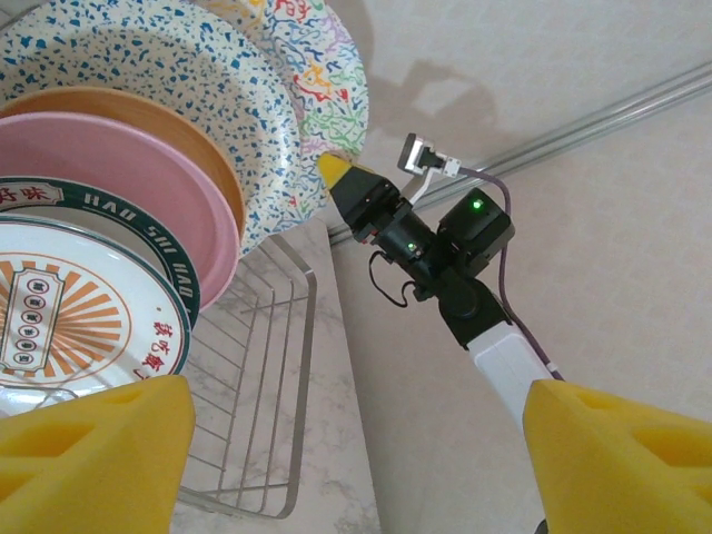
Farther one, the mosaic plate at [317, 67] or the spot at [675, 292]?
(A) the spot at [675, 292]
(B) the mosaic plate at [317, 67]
A
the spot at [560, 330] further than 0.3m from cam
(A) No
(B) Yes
B
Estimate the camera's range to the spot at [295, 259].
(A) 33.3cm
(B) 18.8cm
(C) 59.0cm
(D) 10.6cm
C
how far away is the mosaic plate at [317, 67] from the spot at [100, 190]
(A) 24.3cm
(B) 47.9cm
A
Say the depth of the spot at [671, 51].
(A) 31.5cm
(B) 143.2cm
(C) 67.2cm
C
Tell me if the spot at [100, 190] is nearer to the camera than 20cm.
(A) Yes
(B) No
B
